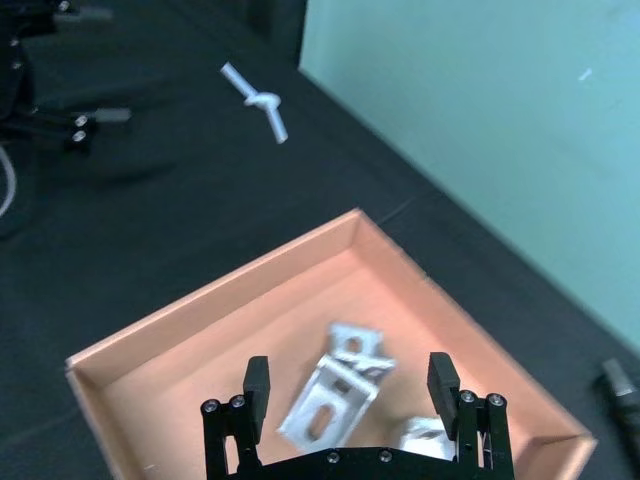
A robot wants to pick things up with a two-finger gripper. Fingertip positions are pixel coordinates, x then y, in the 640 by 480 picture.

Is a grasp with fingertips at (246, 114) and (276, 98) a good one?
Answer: Yes

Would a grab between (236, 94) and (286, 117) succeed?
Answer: No

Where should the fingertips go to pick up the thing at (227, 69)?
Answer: [[232, 107], [288, 103]]

